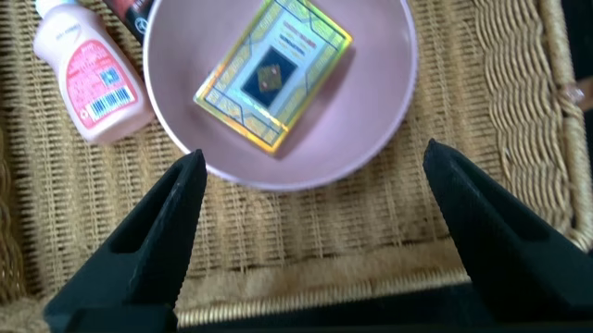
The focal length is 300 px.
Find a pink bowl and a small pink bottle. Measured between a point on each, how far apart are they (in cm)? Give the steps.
Pink bowl: pixel (353, 117), depth ≈ 21.0 cm
Small pink bottle: pixel (102, 86), depth ≈ 20.0 cm
Difference in the image plane ≈ 17.2 cm
Depth difference = 21.0 − 20.0 = 1.0 cm
Straight-line distance = √(difference in the image plane² + depth difference²) = √(17.2² + 1.0²) = 17.2 cm
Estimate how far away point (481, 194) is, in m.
0.088
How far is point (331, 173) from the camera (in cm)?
16.3
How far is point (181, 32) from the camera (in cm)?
17.7
